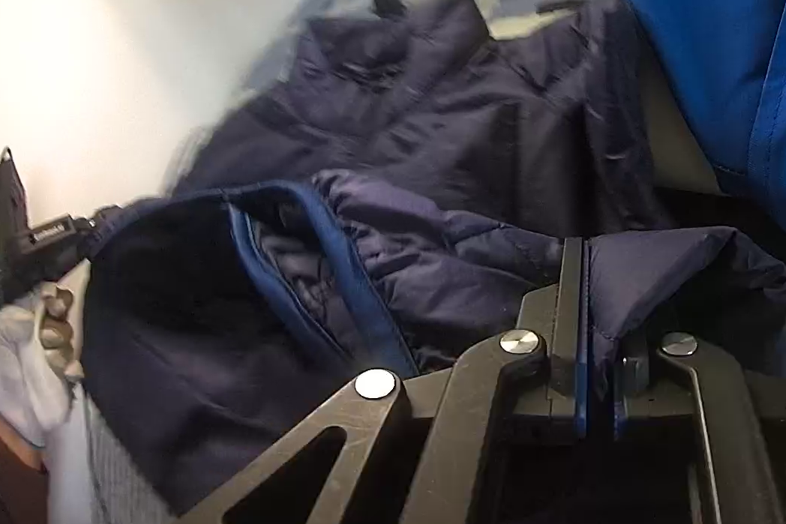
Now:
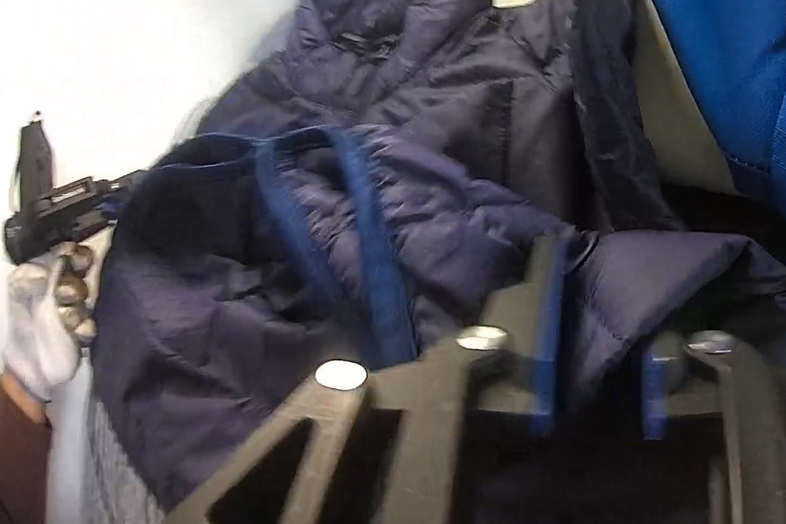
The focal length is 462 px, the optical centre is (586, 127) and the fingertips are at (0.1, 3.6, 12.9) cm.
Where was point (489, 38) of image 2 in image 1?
[490, 68]
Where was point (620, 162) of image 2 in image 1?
[628, 161]
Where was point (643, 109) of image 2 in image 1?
[646, 119]
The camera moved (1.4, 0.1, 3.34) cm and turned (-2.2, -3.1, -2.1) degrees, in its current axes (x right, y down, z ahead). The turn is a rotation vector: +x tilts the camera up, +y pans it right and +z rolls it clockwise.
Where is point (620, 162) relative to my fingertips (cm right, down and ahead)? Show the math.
Match in image 1: (628, 161)
Lens distortion: small
Without the rotation = (628, 161) rotated by (2.2, 3.1, 2.1) degrees = (652, 145)
Parallax in x = 652 - 620 = 32 px
Pixels from centre = 652 - 586 = 66 px
Depth = (focal length × move right - pixels from centre × move ahead) / parallax = (462 × 1.4 - 66 × 3.34) / 32 = (646.8 - 220.44) / 32 = 426.36 / 32 = 13.3 cm
Right of the camera = (x - centre x) × depth / focal length = (620 - 586) × 13.3 / 462 = 1.0 cm
Down from the camera = (y - centre y) × depth / focal length = (162 - 127) × 13.3 / 462 = 1.0 cm
Offset = (right, down, depth) - fingertips = (1.0, 1.0, 13.3) - (0.1, 3.6, 12.9) = (0.9, -2.6, 0.4) cm
Would the fingertips close on that exact spot? no
